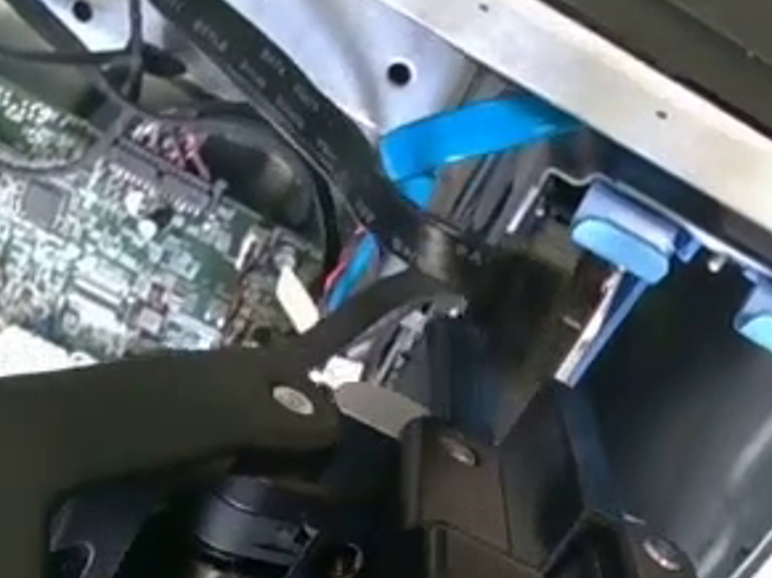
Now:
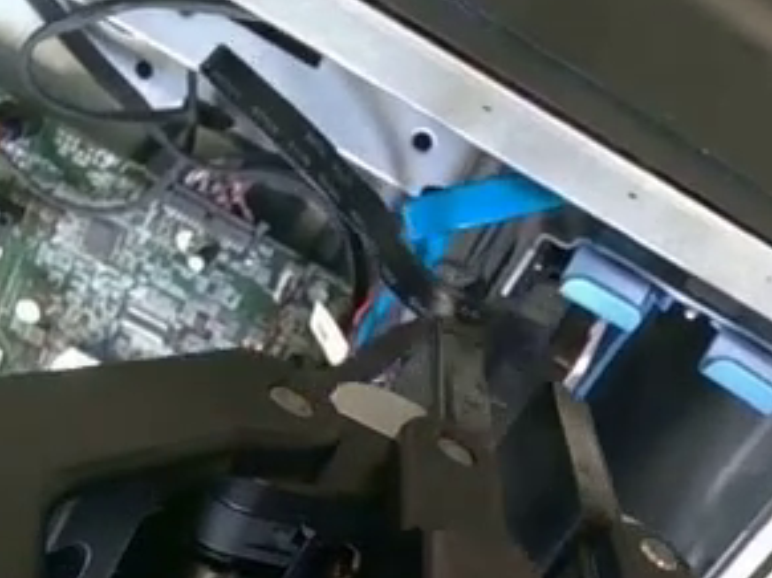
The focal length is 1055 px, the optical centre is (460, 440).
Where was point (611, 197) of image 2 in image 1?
[635, 117]
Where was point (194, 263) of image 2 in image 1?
[146, 229]
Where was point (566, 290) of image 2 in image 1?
[578, 234]
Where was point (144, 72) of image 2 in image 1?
[82, 14]
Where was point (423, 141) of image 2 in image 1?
[400, 73]
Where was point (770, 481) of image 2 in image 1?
out of view
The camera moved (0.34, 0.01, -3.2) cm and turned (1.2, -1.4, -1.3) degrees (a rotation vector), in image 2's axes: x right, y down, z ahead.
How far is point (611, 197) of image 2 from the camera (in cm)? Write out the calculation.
Match in image 1: (635, 117)
Lens distortion: small
With the camera's turn undone = (635, 117) rotated by (-1.2, 1.4, 1.3) degrees = (667, 144)
Parallax in x = 667 - 611 = 56 px
Pixels from centre = 667 - 460 = 207 px
Depth = (focal length * move right - pixels from centre * move ahead) / parallax = (1055 * 0.34 - 207 * (-3.2)) / 56 = (358.7 - (-662.4)) / 56 = 1021.1 / 56 = 18.2 cm
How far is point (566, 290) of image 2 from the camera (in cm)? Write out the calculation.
Match in image 1: (578, 234)
Lens distortion: small
With the camera's turn undone = (578, 234) rotated by (-1.2, 1.4, 1.3) degrees = (608, 259)
Parallax in x = 608 - 566 = 42 px
Pixels from centre = 608 - 460 = 148 px
Depth = (focal length * move right - pixels from centre * move ahead) / parallax = (1055 * 0.34 - 148 * (-3.2)) / 42 = (358.7 - (-473.6)) / 42 = 832.3 / 42 = 19.8 cm
